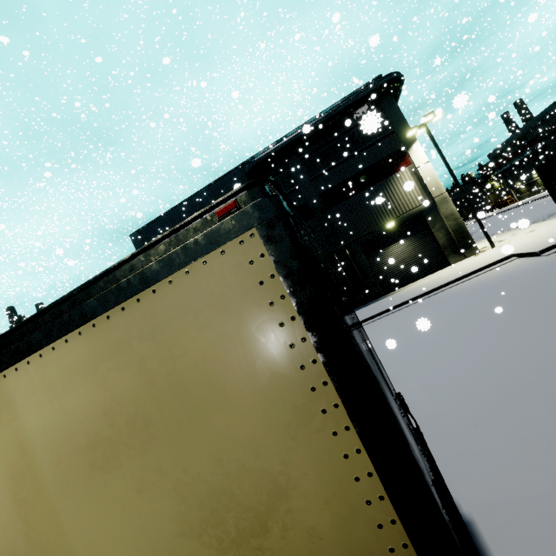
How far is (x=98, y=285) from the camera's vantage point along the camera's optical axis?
5.70ft

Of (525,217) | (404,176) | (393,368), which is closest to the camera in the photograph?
(393,368)

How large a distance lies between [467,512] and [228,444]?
152 inches

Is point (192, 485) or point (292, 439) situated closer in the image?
point (292, 439)

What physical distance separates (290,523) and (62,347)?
66.8 inches

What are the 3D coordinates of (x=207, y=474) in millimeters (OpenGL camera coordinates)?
(-398, -1105, -1562)

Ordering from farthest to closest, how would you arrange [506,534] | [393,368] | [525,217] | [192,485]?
[525,217] > [393,368] > [506,534] > [192,485]

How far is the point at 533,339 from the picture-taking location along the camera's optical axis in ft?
21.3

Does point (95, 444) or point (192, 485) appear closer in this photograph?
point (192, 485)

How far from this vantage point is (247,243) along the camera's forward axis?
1.46 metres

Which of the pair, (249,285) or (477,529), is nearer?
(249,285)

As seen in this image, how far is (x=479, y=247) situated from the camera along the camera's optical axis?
21.9 m

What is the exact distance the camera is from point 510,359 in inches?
243

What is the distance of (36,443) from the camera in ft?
6.06

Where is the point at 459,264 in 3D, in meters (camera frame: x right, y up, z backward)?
(12.30, 0.91, -18.88)

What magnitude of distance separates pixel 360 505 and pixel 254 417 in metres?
0.66

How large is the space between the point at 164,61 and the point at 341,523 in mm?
7306

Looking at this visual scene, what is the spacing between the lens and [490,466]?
393cm

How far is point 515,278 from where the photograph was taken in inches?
447

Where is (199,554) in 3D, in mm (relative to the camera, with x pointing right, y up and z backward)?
(-449, -1581, -1589)

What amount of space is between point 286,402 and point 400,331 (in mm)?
11732

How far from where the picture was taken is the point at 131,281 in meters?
1.62

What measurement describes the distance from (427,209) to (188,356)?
2276cm
